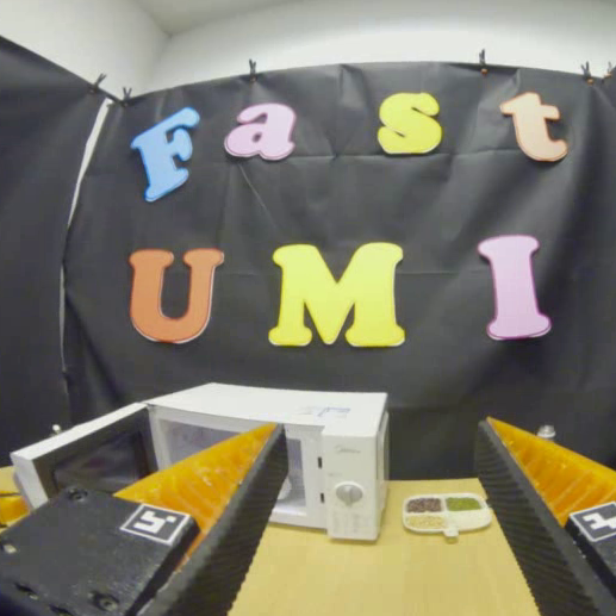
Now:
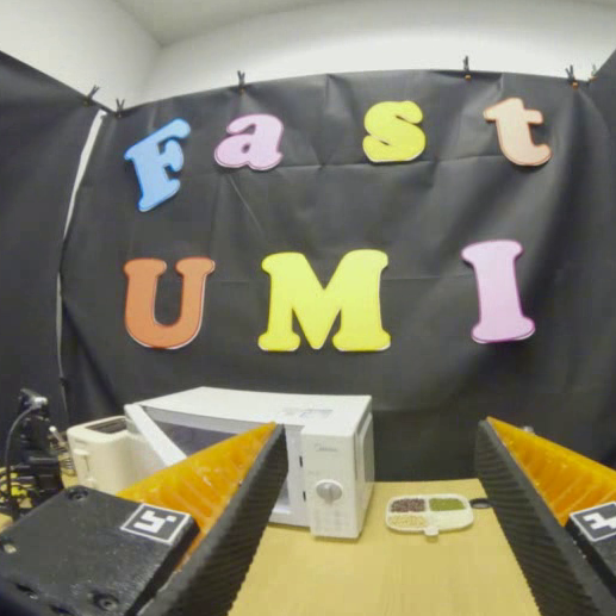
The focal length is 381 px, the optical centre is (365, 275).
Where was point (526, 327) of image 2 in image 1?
[541, 324]
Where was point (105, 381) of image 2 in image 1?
[109, 377]
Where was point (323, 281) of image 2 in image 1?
[336, 275]
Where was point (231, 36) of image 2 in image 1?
[242, 26]
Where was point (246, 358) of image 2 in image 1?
[256, 353]
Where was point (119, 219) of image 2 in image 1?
[125, 209]
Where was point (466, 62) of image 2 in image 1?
[482, 55]
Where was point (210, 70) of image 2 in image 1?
[220, 60]
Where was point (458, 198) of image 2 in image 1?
[474, 192]
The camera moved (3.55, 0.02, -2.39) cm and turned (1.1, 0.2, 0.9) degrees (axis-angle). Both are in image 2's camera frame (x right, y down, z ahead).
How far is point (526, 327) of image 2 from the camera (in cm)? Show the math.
Same point in image 1: (541, 324)
Lens distortion: too large to triangulate
Depth by eye: about 94.9 cm
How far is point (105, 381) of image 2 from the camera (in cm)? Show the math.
Same point in image 1: (109, 377)
Lens distortion: too large to triangulate
Depth by eye: about 97.7 cm
